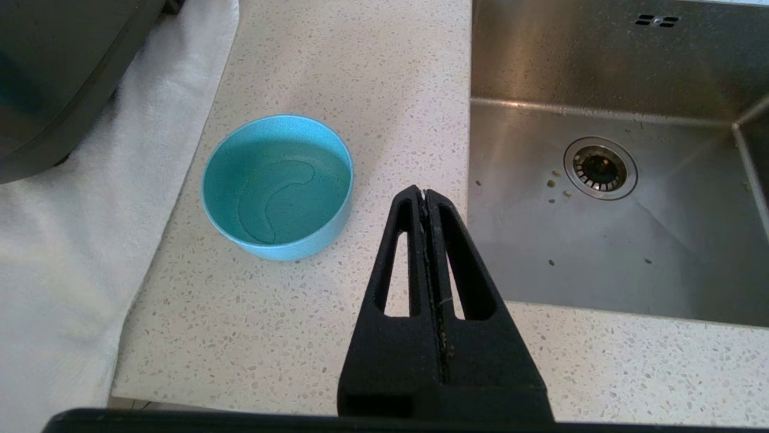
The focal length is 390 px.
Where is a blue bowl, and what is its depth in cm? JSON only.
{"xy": [276, 188], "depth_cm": 33.8}
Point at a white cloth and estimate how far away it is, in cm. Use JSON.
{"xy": [84, 212], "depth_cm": 32.8}
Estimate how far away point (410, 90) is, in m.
0.397
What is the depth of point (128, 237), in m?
0.322
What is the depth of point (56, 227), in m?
0.322
